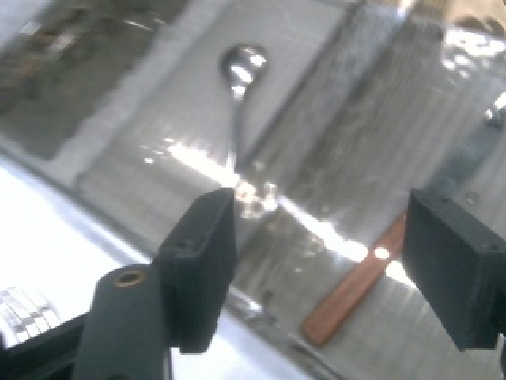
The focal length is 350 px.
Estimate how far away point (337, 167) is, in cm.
23.6
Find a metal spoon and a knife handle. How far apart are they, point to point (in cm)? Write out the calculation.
Metal spoon: pixel (244, 59), depth ≈ 28.6 cm
Knife handle: pixel (328, 317), depth ≈ 19.7 cm
Gap across the image ≈ 19.1 cm
Depth gap = 28.6 - 19.7 = 8.9 cm
Total distance = √(gap across the image² + depth gap²) = √(19.1² + 8.9²) = 21.1 cm
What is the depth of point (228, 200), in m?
0.092
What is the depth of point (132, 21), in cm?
32.3
